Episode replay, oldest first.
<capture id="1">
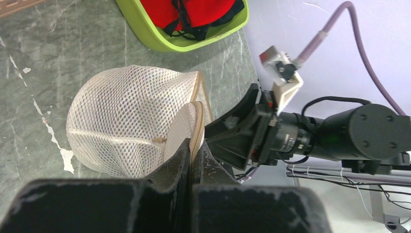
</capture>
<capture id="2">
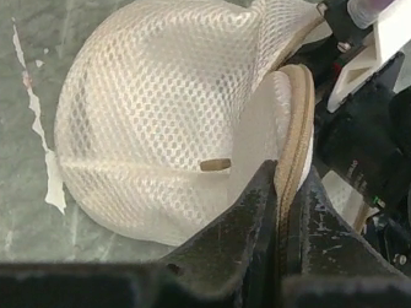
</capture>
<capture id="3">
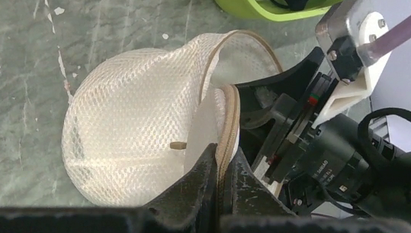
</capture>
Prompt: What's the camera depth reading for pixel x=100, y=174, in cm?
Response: Looks like 30.3 centimeters.

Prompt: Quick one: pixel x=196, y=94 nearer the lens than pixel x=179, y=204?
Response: Nope

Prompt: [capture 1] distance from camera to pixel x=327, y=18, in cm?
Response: It's 58.3 centimeters away.

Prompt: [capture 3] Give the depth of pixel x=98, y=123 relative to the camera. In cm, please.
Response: Around 30.0 centimeters.

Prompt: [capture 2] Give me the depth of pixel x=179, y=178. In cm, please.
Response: About 30.3 centimeters from the camera.

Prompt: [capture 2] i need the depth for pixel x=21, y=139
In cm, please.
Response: Depth: 33.8 centimeters.

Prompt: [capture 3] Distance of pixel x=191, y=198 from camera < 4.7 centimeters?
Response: Nope

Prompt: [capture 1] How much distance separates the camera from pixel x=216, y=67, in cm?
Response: Around 56.3 centimeters.

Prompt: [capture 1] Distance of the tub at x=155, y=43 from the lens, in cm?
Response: Estimated at 36.5 centimeters.

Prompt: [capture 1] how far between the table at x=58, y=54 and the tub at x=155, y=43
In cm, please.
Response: Somewhere around 14.7 centimeters.

